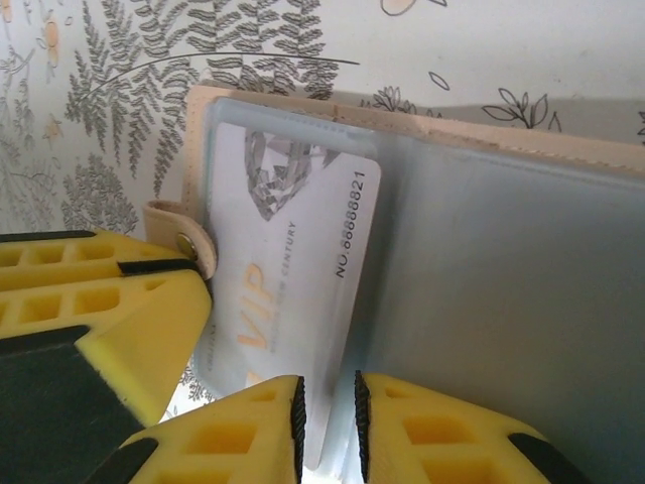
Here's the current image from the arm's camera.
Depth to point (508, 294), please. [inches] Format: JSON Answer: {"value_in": 2.8}
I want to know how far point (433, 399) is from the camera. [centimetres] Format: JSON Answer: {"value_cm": 7.3}
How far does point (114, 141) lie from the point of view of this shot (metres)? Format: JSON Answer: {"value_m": 0.166}
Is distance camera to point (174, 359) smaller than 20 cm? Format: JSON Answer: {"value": true}
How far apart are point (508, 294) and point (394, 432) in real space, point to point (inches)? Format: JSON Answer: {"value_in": 1.3}
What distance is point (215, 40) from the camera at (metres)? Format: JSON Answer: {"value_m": 0.121}
